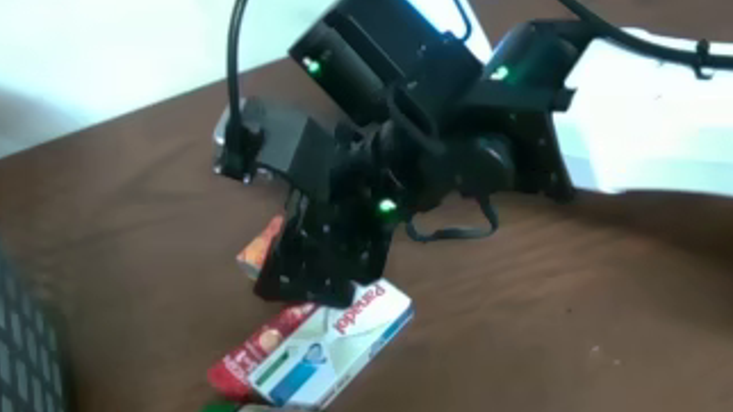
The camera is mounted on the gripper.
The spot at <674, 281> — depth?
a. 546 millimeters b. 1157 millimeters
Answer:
a. 546 millimeters
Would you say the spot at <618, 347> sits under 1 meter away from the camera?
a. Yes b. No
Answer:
a. Yes
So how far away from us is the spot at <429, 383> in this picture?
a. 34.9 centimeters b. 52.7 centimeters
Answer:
b. 52.7 centimeters
